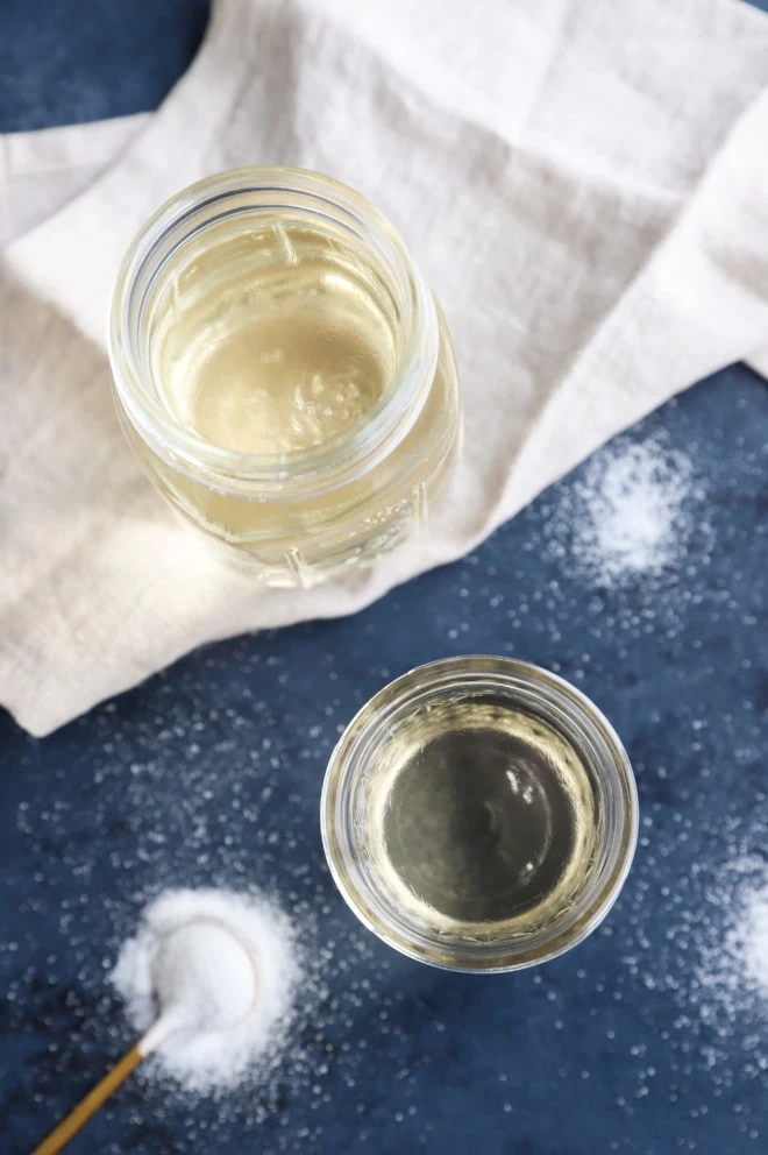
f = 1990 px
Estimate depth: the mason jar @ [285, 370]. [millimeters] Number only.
512

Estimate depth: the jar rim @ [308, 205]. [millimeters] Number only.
498

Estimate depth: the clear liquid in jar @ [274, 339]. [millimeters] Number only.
515

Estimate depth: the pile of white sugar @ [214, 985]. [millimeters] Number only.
548

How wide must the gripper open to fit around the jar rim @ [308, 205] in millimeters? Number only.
78

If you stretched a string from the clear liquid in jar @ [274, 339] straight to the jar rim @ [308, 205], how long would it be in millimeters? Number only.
37

